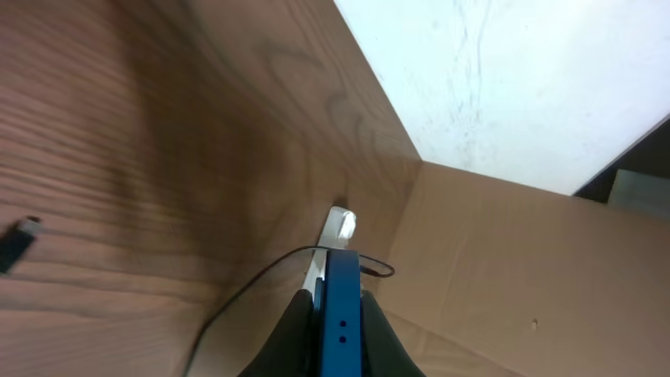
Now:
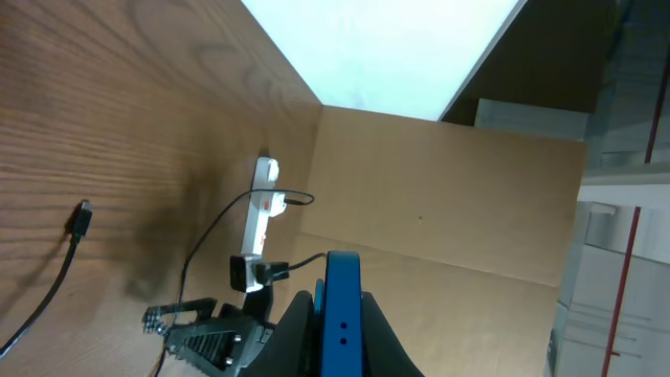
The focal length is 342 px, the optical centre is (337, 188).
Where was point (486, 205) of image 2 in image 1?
[645, 326]
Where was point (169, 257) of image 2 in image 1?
[176, 318]
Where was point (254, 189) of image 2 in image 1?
[320, 244]
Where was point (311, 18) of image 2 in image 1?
[424, 33]
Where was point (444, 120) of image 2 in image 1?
[577, 195]
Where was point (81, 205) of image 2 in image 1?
[20, 224]
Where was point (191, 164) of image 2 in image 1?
[233, 197]
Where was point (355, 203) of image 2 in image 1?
[446, 283]
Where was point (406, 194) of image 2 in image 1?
[517, 285]
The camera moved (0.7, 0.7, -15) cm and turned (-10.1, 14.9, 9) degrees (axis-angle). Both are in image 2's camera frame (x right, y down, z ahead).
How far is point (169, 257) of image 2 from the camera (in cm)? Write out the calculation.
In image 1: (176, 318)
Lens distortion: small
Corrected for the turn = (176, 318) rotated by (10.1, -14.9, -9) degrees = (86, 301)
Disparity in x = 86 - 169 = -83 px
Pixels from centre = 86 - 337 = -251 px
Depth = (focal length * move right - pixels from centre * move ahead) / disparity = (342 * 0.7 - (-251) * (-15)) / (-83) = (239.4 - 3765) / (-83) = -3525.6 / (-83) = 42.5 cm
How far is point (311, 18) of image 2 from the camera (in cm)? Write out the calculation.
In image 1: (424, 33)
Lens distortion: small
Corrected for the turn = (424, 33) rotated by (10.1, -14.9, -9) degrees = (306, -48)
Disparity in y = -48 - 18 = -66 px
Pixels from centre = -48 - 188 = -236 px
Depth = (focal length * move down - pixels from centre * move ahead) / disparity = (342 * 0.7 - (-236) * (-15)) / (-66) = (239.4 - 3540) / (-66) = -3300.6 / (-66) = 50.0 cm
